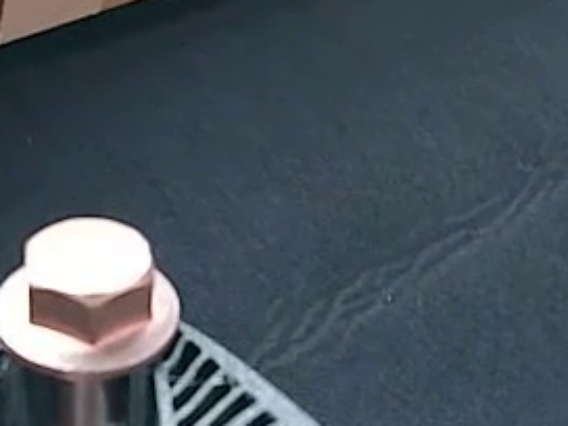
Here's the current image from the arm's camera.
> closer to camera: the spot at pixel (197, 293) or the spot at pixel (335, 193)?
The spot at pixel (197, 293)
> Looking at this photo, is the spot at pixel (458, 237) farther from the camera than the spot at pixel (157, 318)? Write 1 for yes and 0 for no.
1
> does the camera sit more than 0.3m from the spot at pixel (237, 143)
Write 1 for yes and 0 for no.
1
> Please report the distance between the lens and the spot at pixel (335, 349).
Roughly 0.41m
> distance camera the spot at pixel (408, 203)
Roughly 0.50m
